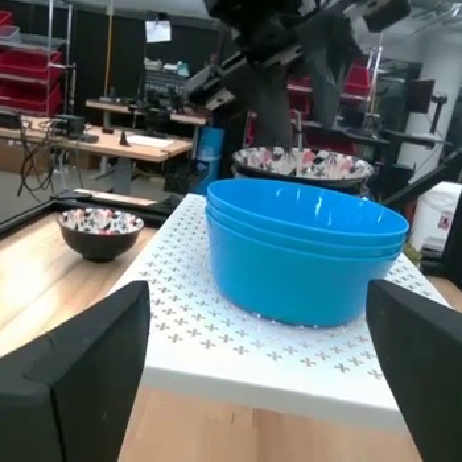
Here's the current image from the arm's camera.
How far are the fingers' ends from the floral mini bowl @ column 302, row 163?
The gap is 27.6 cm.
